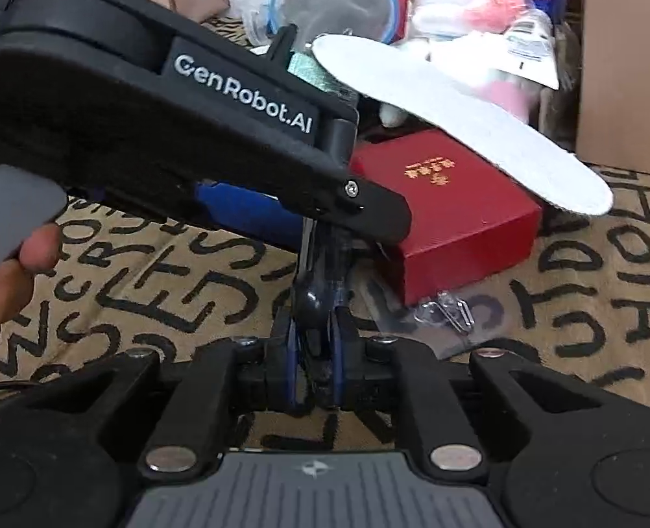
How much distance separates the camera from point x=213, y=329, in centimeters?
approx. 21.4 cm
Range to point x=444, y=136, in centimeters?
approx. 23.9 cm
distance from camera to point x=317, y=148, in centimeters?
approx. 10.6 cm
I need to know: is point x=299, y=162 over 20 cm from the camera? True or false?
false
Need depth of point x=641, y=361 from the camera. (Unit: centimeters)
approx. 16.8 cm
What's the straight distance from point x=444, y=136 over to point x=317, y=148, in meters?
approx. 0.152 m
